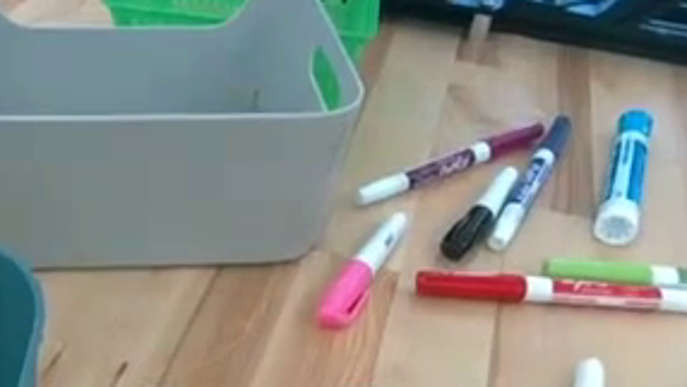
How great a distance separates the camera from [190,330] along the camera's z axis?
314 millimetres

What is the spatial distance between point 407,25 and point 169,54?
24.1cm

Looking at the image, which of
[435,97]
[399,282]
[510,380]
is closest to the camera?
[510,380]

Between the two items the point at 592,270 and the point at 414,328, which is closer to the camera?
the point at 414,328

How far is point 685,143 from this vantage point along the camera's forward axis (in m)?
0.51

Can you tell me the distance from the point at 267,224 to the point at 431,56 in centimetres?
26.3

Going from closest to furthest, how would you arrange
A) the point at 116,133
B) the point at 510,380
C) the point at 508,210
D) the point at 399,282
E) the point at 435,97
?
the point at 116,133
the point at 510,380
the point at 399,282
the point at 508,210
the point at 435,97

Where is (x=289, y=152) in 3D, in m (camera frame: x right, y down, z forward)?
(-0.023, -0.016, 0.319)

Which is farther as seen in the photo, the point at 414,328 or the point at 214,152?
the point at 414,328

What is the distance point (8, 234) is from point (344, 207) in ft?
0.55

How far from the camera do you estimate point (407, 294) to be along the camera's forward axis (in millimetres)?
356

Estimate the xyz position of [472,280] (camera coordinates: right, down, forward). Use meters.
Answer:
(0.055, 0.039, 0.358)

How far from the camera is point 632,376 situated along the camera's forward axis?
0.34 metres

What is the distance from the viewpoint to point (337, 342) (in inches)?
12.74

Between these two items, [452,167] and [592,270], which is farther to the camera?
[452,167]

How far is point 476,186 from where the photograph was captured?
437 millimetres

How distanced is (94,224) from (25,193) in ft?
0.11

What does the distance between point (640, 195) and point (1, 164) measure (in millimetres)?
313

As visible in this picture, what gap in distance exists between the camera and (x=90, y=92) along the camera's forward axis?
40.8 centimetres

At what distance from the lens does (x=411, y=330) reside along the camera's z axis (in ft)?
1.10

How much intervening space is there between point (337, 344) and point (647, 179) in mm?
232

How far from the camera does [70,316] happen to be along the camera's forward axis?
1.018 ft

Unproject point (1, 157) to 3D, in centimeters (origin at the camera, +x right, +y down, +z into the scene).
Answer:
(-13.1, -1.5, 28.6)
